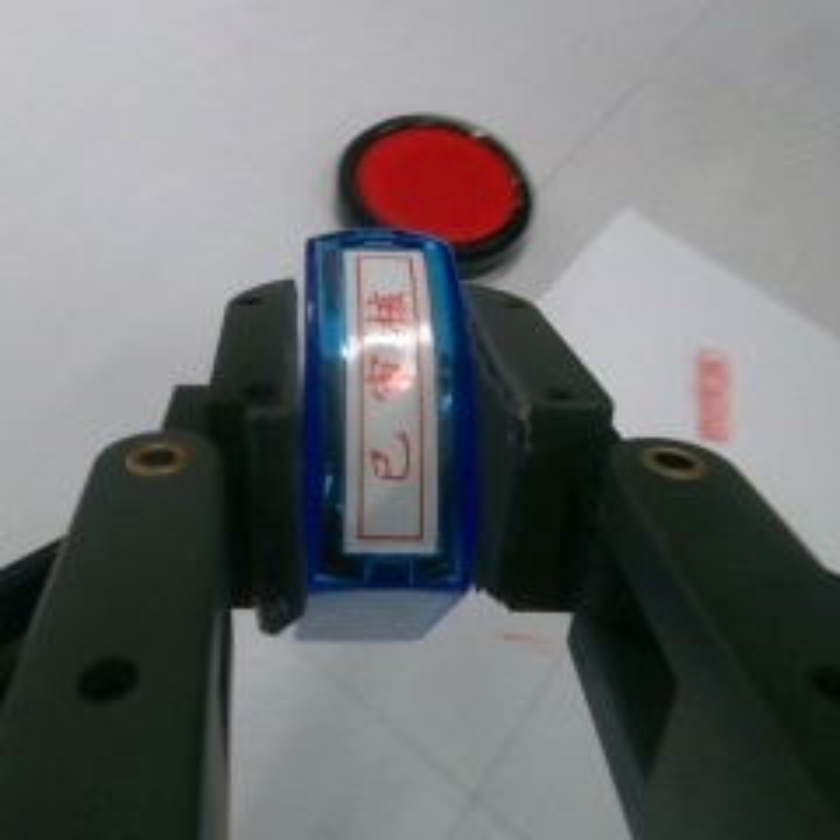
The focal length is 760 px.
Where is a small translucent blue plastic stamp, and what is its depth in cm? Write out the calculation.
Location: (386, 383)
Edges: (390, 232), (390, 589)
Apparent size = 589 - 232 = 357 px
Physical size ~ 5.1 cm
Depth = focal length * physical size / apparent size = 760 * 5.1 / 357 = 10.9 cm
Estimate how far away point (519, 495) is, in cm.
8.9
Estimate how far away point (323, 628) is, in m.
0.12
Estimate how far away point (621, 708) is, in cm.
7.6
